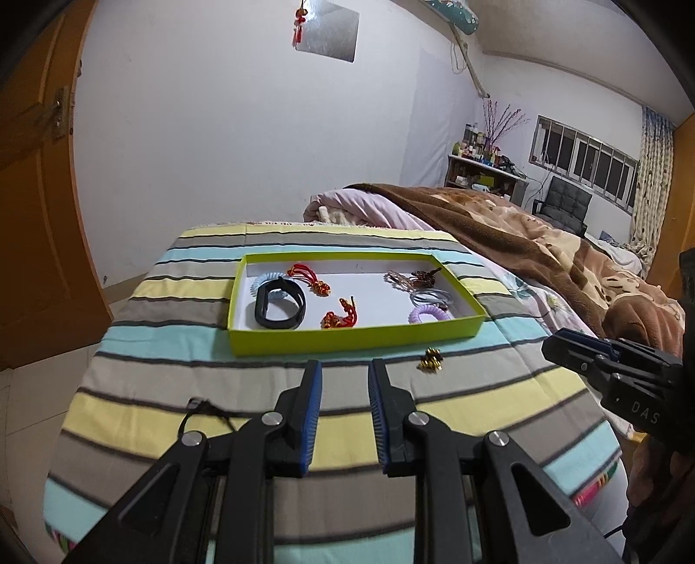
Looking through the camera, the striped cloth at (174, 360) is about 21.5cm away.
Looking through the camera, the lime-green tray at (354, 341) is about 25.0cm away.
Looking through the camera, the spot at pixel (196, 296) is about 29.9cm away.
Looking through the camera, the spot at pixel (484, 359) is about 26.6cm away.
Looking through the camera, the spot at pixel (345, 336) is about 24.3cm away.
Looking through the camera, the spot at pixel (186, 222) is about 112.4cm away.
